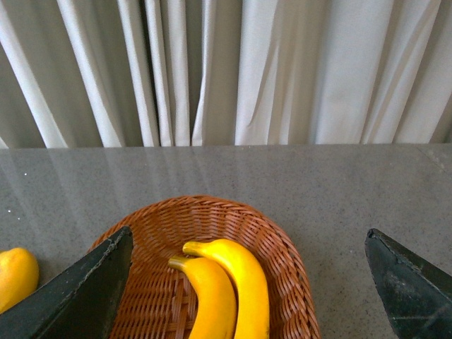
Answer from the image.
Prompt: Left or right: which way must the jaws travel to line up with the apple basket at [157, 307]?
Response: left

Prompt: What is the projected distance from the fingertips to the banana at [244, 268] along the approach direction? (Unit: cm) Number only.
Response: 13

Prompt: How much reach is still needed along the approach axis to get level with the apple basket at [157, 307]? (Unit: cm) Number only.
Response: 12

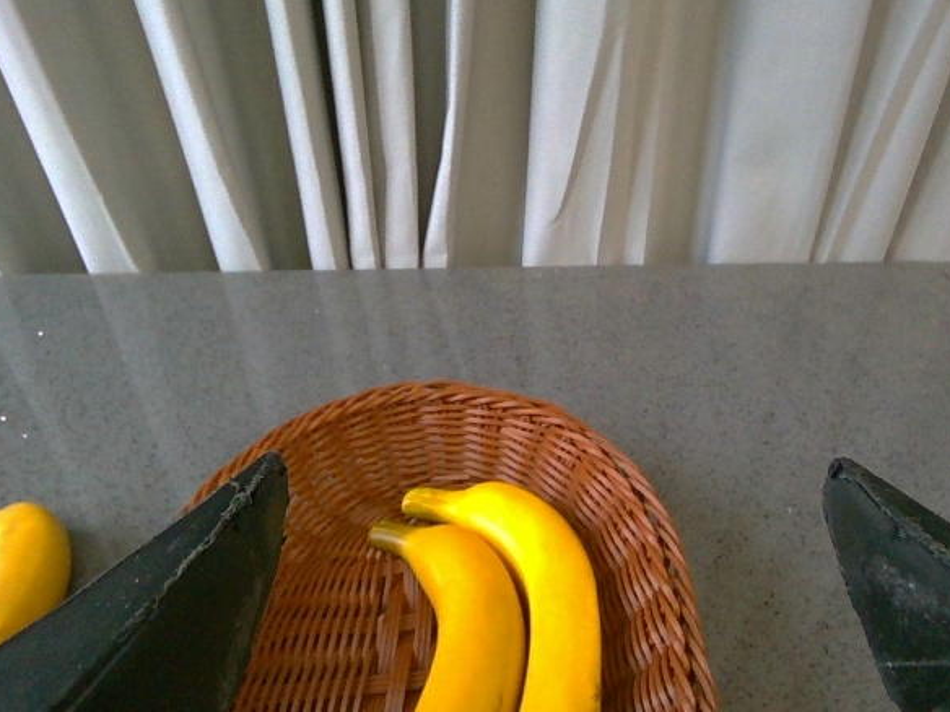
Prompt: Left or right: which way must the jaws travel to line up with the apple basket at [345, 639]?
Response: left

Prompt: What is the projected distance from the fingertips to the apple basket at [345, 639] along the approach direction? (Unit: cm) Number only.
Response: 12

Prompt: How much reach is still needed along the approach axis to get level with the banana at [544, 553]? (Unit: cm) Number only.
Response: 13

